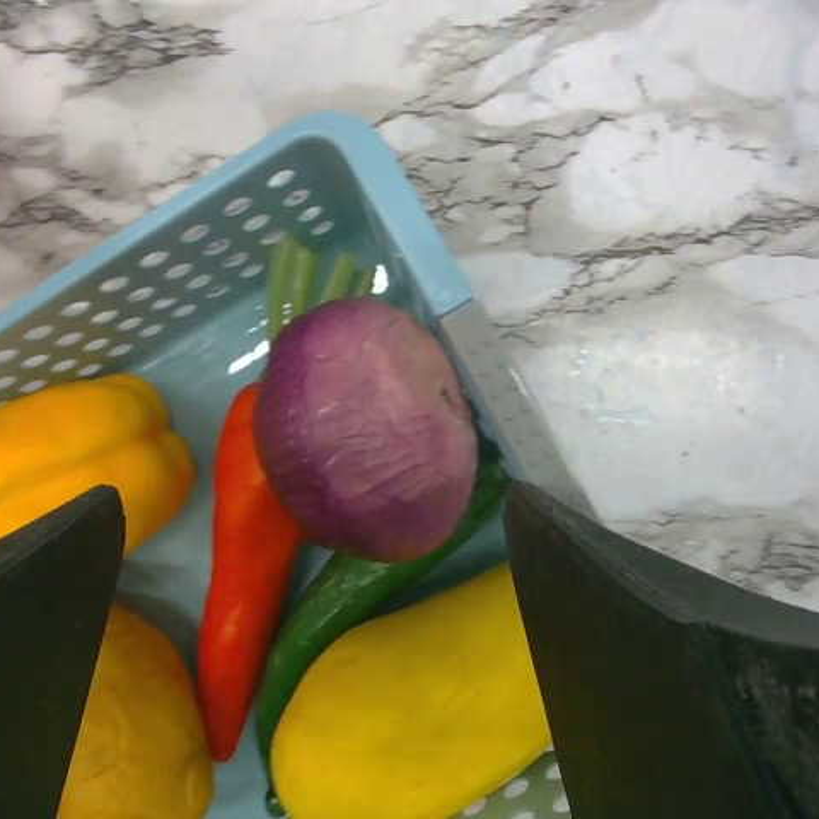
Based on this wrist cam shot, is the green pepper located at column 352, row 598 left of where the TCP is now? No.
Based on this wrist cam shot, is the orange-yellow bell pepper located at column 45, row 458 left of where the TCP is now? Yes.
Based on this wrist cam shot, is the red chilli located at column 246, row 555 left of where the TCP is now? Yes.
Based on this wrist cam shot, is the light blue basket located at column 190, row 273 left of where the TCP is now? Yes.
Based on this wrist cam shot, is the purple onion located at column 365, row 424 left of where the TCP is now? No.
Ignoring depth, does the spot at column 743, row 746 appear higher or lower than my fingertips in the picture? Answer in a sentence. In the picture, the spot at column 743, row 746 appears lower than the fingertips.
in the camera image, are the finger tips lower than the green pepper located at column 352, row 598 No.
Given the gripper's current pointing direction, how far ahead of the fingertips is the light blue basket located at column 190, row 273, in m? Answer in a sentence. Along the gripper's pointing direction, the light blue basket located at column 190, row 273 lies ahead of the fingertips by 0.091 m.
